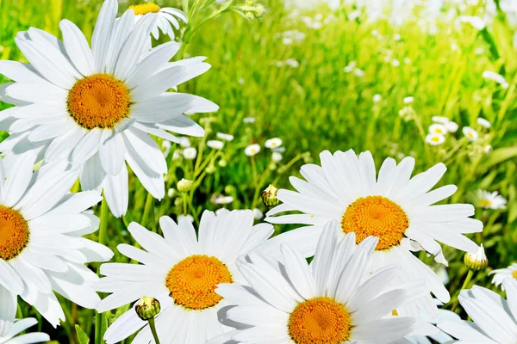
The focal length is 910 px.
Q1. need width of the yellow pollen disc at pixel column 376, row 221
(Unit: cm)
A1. 2cm

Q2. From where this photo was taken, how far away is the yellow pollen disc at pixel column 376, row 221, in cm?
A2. 26cm

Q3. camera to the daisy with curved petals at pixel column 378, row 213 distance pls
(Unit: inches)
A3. 10in

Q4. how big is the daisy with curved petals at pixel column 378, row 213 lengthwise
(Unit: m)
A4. 0.06m

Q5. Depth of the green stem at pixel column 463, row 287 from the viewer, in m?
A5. 0.26m

